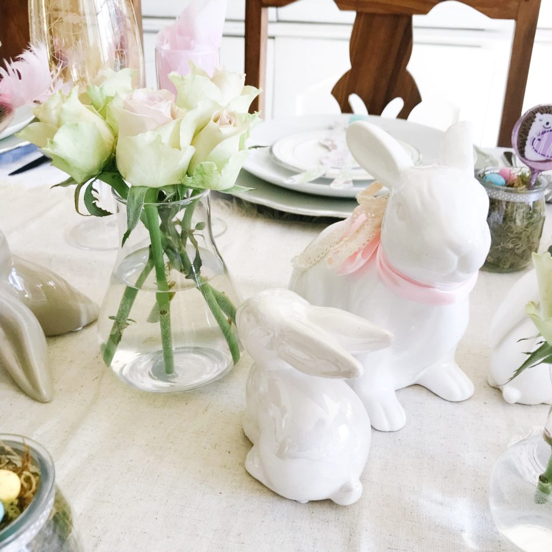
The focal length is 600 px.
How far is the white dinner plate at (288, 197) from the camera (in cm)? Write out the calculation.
Endpoints: (237, 180), (353, 210)
Actual size: about 16.4 cm
Size in the image = sqrt((353 - 237)^2 + (210 - 180)^2) = 120 px
Distance from the camera = focal length * actual size / size in the image = 600 * 16.4 / 120 = 82.0 cm
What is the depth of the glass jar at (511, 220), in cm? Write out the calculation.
Endpoints: (510, 168), (518, 271)
Actual size: about 11.7 cm
Size in the image = sqrt((518 - 510)^2 + (271 - 168)^2) = 103 px
Distance from the camera = focal length * actual size / size in the image = 600 * 11.7 / 103 = 68.2 cm
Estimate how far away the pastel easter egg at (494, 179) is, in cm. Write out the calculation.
Endpoints: (485, 175), (505, 183)
Actual size: about 2.5 cm
Size in the image = sqrt((505 - 485)^2 + (183 - 175)^2) = 22 px
Distance from the camera = focal length * actual size / size in the image = 600 * 2.5 / 22 = 68.2 cm
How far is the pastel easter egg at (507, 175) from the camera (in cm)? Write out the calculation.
Endpoints: (503, 167), (512, 183)
Actual size: about 2.1 cm
Size in the image = sqrt((512 - 503)^2 + (183 - 167)^2) = 18 px
Distance from the camera = focal length * actual size / size in the image = 600 * 2.1 / 18 = 70.0 cm
